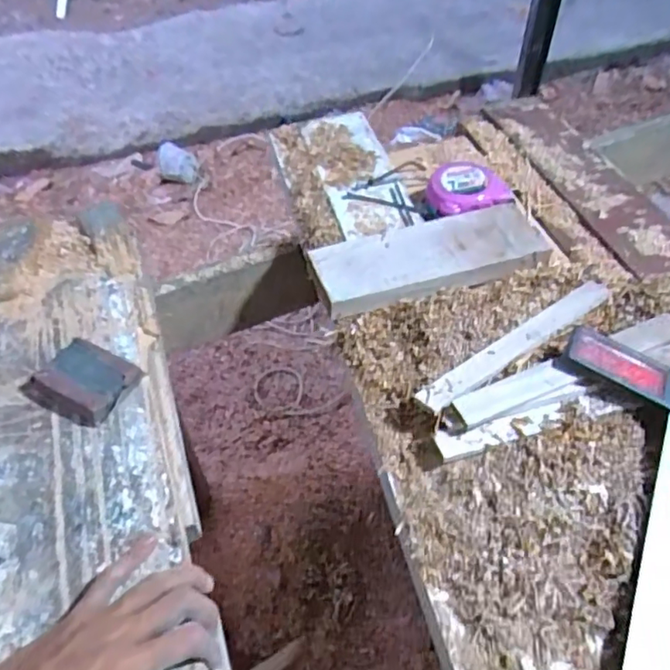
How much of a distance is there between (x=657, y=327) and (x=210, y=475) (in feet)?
2.412

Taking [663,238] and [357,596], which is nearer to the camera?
[663,238]

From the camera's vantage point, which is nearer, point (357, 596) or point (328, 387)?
point (357, 596)

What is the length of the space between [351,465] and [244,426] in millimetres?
256

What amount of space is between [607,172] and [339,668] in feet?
2.243

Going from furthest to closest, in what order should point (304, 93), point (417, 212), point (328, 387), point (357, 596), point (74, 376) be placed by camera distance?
1. point (304, 93)
2. point (328, 387)
3. point (357, 596)
4. point (417, 212)
5. point (74, 376)

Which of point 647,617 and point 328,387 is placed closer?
point 647,617

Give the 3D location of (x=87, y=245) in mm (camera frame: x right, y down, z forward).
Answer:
(-256, -92, 586)

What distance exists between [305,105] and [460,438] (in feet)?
5.263

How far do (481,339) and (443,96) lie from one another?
1707 millimetres

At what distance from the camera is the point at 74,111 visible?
6.325 ft

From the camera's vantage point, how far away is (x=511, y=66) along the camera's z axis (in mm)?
1822

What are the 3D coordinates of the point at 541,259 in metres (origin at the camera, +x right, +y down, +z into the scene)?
(0.198, -0.072, 0.544)

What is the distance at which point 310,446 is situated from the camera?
1.004 metres

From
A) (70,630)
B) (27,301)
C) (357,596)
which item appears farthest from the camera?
(357,596)

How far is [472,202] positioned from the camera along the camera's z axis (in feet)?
1.949

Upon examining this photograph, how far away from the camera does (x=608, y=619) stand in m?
0.352

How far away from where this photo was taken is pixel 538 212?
2.051 ft

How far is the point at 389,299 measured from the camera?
1.701ft

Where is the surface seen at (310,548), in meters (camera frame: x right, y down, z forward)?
(-0.035, 0.303, 0.806)

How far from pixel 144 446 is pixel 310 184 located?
374 mm

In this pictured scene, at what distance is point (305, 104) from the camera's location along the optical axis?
1.803 metres

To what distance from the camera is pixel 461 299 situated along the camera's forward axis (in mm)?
525
